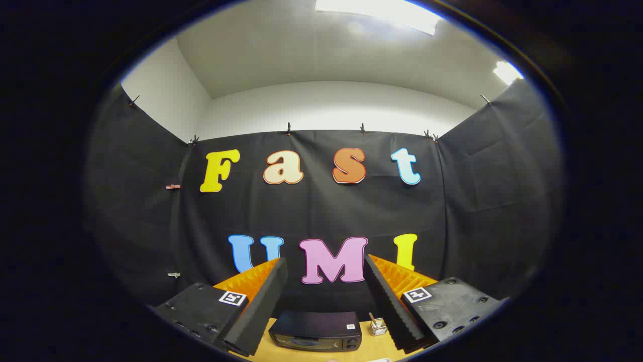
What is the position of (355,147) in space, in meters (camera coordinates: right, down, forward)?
(0.196, -0.300, 1.035)

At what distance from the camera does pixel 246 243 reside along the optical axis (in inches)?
30.08

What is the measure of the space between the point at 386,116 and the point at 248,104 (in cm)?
178.2

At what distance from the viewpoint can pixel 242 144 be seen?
981 millimetres

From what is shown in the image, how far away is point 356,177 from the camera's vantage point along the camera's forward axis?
0.952 m

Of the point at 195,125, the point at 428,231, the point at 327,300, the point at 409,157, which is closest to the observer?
the point at 327,300

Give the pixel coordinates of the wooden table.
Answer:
(263, 349)

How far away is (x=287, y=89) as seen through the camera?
187.0 centimetres

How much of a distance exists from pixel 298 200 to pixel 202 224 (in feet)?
2.065

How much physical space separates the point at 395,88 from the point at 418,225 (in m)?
2.457

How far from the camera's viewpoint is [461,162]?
0.863 m

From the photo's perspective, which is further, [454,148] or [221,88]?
[221,88]

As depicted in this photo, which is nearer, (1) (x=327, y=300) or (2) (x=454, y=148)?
(1) (x=327, y=300)

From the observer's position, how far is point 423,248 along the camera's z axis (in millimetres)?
804

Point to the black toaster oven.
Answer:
(317, 331)

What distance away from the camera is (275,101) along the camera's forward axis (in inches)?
69.62

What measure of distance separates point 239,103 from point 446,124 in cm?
303.0

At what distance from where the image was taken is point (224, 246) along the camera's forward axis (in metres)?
0.740

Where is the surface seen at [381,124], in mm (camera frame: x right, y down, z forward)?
(631, -822, 1687)
